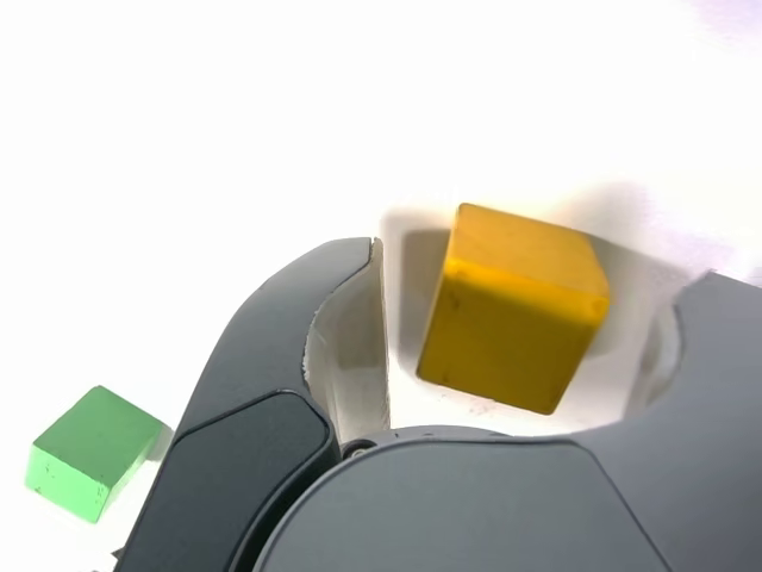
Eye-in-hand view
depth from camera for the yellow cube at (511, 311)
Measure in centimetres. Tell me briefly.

Seen from the camera, the yellow cube at (511, 311) lies at a depth of 11.3 cm.

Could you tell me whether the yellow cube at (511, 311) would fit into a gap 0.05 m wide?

Yes.

